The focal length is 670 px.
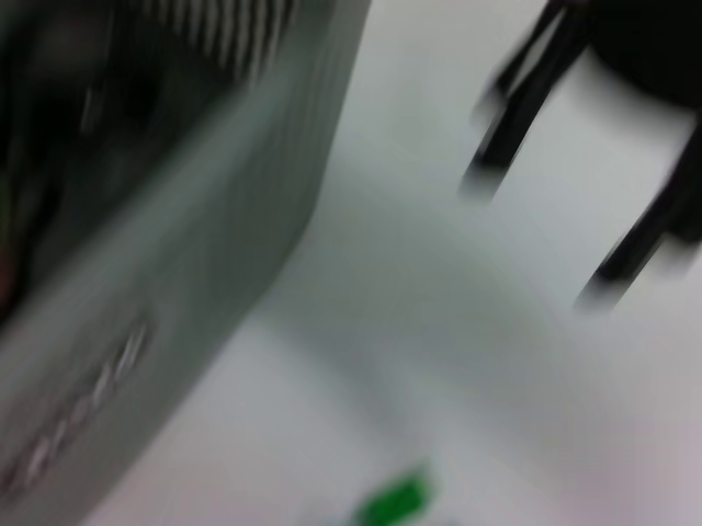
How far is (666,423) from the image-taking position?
32.4 centimetres

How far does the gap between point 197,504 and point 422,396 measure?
10.9cm

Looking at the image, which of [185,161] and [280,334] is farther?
[280,334]

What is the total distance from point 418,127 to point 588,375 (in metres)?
0.16

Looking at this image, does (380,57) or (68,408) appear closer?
(68,408)

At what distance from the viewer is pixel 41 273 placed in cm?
29.9

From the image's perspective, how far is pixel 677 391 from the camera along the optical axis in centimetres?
33.2

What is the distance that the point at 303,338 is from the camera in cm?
31.3

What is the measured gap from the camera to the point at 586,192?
0.37 metres

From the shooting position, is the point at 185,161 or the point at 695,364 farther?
the point at 695,364

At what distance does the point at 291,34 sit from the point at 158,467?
18.8 cm

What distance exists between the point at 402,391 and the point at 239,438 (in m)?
0.08

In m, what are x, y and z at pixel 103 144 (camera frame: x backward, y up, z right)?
(-0.321, 0.059, -0.114)

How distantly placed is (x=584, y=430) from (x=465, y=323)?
0.239ft

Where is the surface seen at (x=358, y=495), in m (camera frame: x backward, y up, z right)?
(-0.288, -0.098, 0.006)

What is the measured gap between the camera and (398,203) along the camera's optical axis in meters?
0.35

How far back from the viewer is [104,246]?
5.95 inches

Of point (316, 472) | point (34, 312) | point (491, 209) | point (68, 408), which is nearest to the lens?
point (34, 312)

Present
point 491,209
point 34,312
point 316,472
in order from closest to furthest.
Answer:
point 34,312
point 316,472
point 491,209

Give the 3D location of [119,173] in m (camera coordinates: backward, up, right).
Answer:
(-0.321, 0.045, -0.107)

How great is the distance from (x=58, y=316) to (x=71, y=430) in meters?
0.07

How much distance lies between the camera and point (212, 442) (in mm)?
288

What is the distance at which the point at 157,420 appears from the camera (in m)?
0.27
